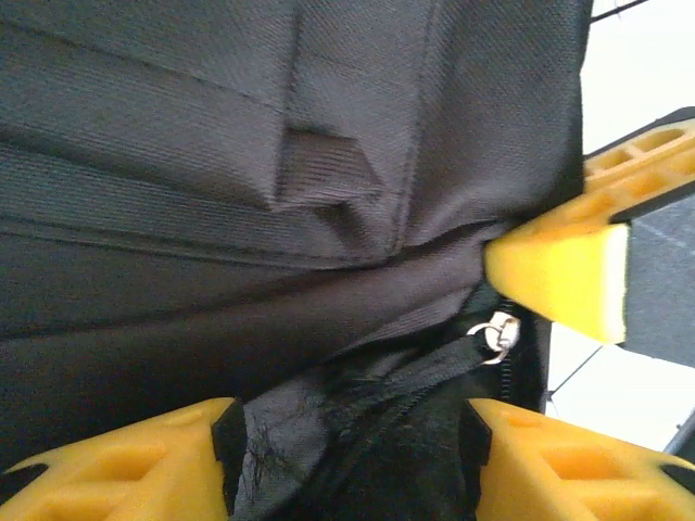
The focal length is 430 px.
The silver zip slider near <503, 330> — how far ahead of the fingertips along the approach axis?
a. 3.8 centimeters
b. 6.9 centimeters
a
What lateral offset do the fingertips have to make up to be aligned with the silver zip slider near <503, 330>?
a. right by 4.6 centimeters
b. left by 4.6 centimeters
a
